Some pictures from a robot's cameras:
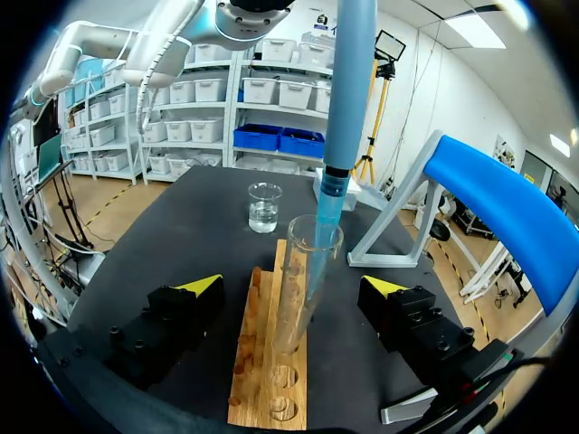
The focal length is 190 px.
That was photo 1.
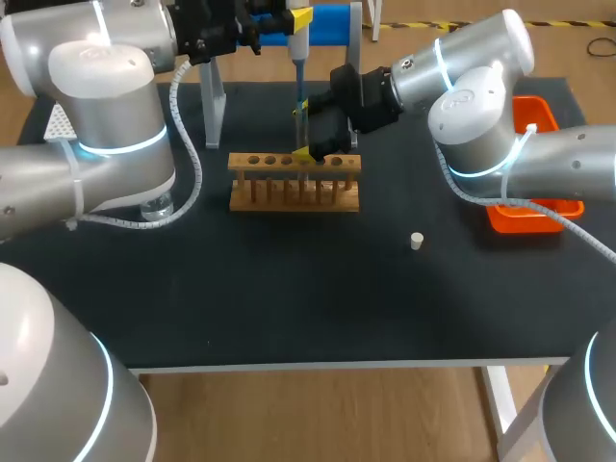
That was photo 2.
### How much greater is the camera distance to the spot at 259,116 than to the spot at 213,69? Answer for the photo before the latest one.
roughly 510 millimetres

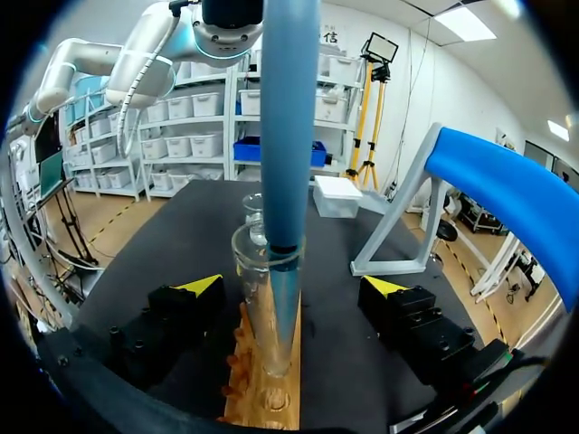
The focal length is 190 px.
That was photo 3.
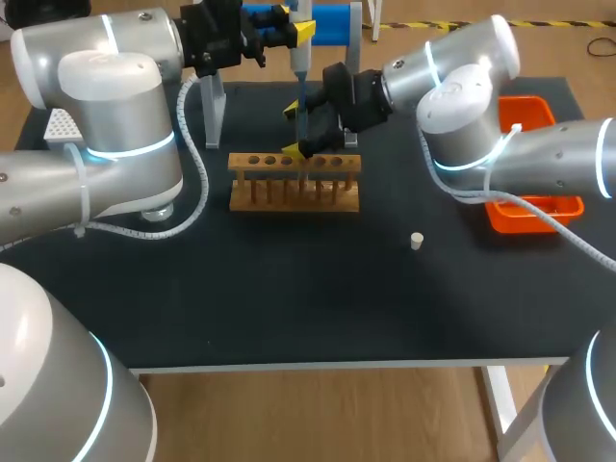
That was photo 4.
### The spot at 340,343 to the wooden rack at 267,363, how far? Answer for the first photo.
roughly 137 millimetres

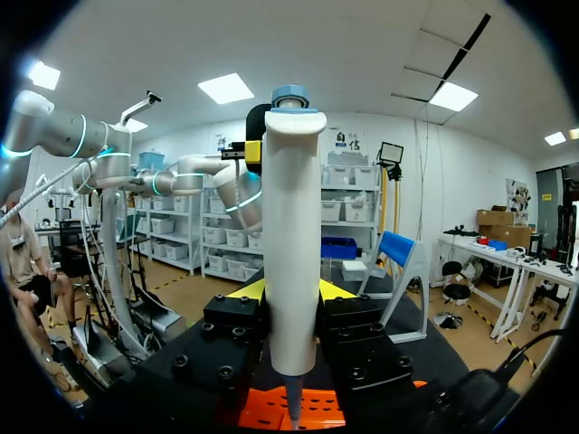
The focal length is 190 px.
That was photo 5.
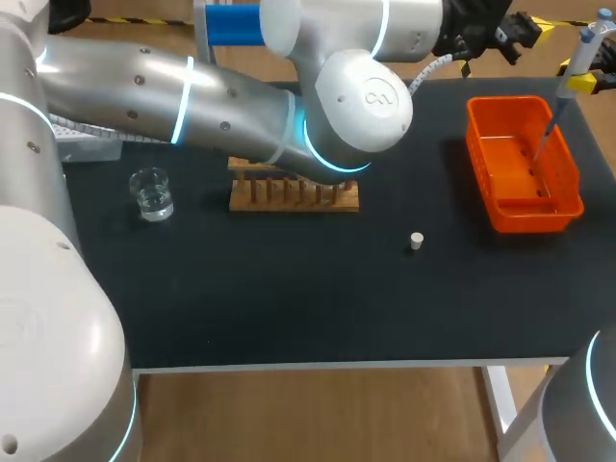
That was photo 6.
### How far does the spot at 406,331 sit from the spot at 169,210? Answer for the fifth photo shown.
roughly 3457 millimetres

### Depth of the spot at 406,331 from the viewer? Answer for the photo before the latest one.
roughly 388 millimetres

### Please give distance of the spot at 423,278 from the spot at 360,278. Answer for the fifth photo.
roughly 515 millimetres

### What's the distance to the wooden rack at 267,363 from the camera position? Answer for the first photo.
roughly 116 millimetres

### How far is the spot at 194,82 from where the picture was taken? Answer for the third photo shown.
roughly 1372 millimetres

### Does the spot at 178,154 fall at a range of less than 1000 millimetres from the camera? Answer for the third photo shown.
no

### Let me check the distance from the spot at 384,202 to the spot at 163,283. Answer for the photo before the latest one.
roughly 2979 millimetres

